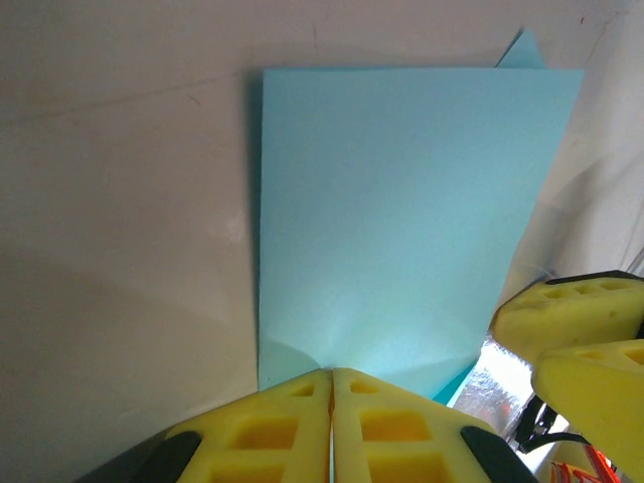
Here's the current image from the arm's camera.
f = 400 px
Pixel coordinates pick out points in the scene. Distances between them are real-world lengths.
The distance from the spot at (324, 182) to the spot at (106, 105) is 3.5 centimeters.
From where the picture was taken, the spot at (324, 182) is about 6.7 centimeters away.
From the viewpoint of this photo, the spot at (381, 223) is 8.3 centimeters away.
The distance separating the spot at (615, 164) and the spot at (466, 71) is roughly 17.9 centimeters.
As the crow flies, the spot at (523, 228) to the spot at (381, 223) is 8.7 centimeters.
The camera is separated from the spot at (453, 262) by 11.2 centimeters.
